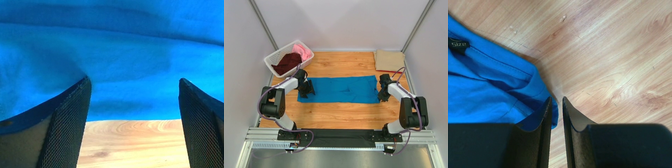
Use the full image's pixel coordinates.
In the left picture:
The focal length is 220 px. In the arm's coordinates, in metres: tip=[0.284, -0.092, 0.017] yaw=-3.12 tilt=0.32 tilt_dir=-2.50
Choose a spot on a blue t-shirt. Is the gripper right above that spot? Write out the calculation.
Blue t-shirt: at (131, 3)
Going straight down, the gripper lands at: (131, 77)
Offset right in the picture ≈ 0.000 m
Offset up in the picture ≈ 0.057 m
Picture right, in the arm's axes = (cos(yaw), sin(yaw)) = (cos(-3.12), sin(-3.12)) = (-1.000, -0.022)
Picture up, in the arm's axes = (-sin(yaw), cos(yaw)) = (0.022, -1.000)
Move = offset right × picture right + offset up × picture up = 0.000 × (-1.000, -0.022) + 0.057 × (0.022, -1.000) = (0.001, -0.057) m
New position = tip + move = (0.284, -0.092) + (0.001, -0.057) = (0.285, -0.149) m
Length of the move = √(0.001² + (-0.057)²) = 0.057 m
Lined up (within 0.02 m)? 0.057 ≥ 0.02, so no
